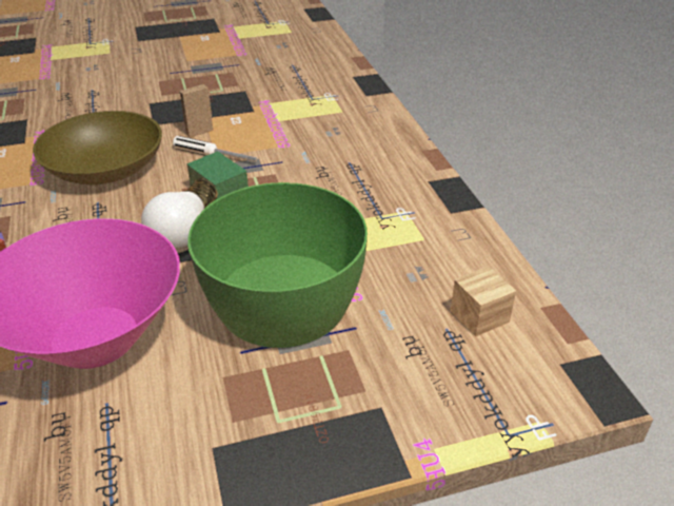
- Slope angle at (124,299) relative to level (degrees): 54 deg
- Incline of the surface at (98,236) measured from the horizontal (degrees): 57 deg
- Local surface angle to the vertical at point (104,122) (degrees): 31 deg
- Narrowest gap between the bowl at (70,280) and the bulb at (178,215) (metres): 0.035 m
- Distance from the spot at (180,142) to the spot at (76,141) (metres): 0.115 m
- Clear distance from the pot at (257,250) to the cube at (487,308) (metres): 0.074 m
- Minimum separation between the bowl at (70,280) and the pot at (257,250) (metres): 0.009 m
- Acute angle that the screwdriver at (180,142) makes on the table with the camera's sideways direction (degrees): 22 deg
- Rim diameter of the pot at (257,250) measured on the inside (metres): 0.136 m
